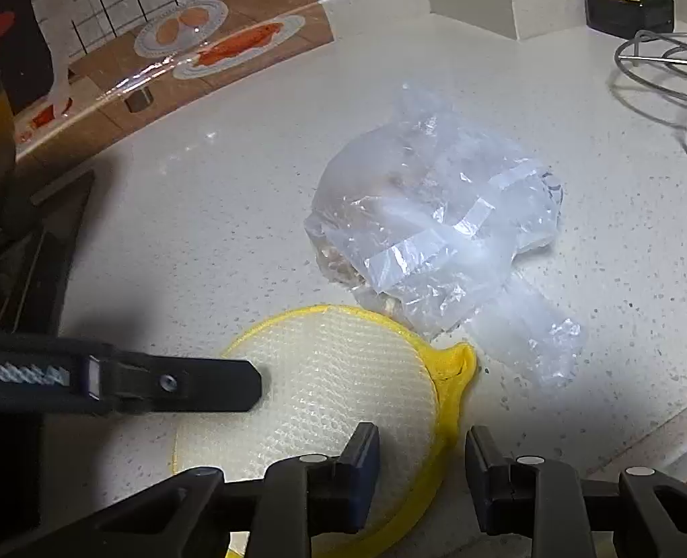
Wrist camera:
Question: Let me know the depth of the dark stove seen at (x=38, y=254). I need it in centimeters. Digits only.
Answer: 38.7

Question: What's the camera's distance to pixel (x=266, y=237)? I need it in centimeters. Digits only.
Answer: 29.3

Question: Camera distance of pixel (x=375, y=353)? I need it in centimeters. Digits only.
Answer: 16.3

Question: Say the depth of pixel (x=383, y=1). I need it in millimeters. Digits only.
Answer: 559

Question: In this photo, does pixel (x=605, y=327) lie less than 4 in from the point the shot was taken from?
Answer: nope

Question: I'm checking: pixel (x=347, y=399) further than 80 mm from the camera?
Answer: yep

